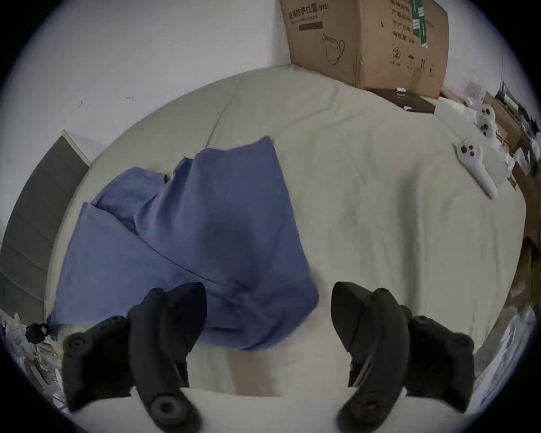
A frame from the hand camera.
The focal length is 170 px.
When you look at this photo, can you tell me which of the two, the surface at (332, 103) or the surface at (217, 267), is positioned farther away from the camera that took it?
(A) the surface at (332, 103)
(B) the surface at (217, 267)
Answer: A
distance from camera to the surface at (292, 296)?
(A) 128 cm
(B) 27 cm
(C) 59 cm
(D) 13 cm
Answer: D
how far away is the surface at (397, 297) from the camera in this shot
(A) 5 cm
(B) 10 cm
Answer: B
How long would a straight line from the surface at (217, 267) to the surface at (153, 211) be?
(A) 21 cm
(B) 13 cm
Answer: B
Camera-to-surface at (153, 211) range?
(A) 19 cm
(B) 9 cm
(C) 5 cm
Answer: A
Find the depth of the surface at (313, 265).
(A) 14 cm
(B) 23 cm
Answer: A
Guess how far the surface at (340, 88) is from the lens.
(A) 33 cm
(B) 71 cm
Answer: A
